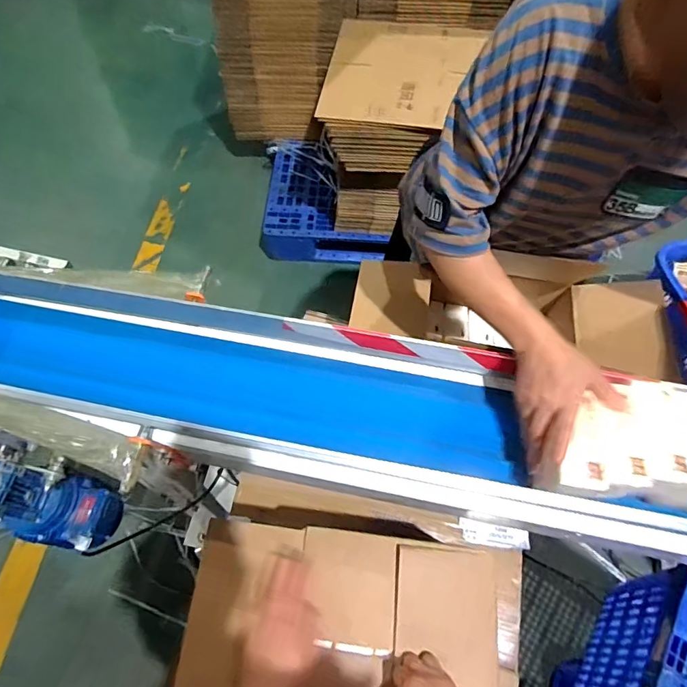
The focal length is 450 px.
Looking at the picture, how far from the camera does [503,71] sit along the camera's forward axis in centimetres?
47.5

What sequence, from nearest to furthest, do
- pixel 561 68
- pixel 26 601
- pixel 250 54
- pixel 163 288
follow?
pixel 561 68
pixel 163 288
pixel 26 601
pixel 250 54

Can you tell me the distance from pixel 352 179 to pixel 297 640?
50.07 inches

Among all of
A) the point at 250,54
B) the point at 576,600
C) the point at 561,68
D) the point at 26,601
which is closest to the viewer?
the point at 561,68

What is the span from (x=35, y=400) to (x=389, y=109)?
1137mm

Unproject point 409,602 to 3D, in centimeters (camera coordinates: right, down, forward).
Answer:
(8.3, 32.9, 58.7)

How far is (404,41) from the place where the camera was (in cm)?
137.3

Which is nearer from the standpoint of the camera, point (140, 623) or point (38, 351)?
point (38, 351)

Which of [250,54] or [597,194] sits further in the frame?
[250,54]

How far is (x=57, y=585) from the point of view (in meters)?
1.132

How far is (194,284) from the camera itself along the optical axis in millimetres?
664

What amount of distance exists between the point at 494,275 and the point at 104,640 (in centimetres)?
125.8

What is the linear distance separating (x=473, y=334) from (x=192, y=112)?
1.876 metres

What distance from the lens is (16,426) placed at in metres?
0.601

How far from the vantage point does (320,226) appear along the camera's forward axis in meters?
1.680

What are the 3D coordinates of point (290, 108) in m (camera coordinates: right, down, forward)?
(-0.205, -0.902, 1.714)

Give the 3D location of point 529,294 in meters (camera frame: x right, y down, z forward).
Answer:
(0.426, -0.114, 1.062)

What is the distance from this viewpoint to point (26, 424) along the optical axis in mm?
604

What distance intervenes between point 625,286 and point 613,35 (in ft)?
1.562

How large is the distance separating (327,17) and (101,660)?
6.309ft

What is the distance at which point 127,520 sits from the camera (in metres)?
1.254

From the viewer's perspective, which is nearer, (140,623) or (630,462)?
(630,462)

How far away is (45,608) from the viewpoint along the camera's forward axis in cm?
111.2
